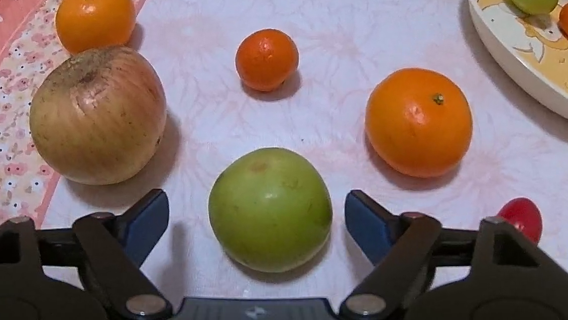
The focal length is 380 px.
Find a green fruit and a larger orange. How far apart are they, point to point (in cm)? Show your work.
Green fruit: pixel (270, 212), depth ≈ 14.0 cm
Larger orange: pixel (418, 126), depth ≈ 16.6 cm
Gap across the image ≈ 7.8 cm
Depth gap = 16.6 - 14.0 = 2.6 cm
Distance = sqrt(gap across the image^2 + depth gap^2) = sqrt(7.8^2 + 2.6^2) = 8.2 cm
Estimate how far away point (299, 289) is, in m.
0.158
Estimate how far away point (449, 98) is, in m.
0.168
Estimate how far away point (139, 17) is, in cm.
28.3
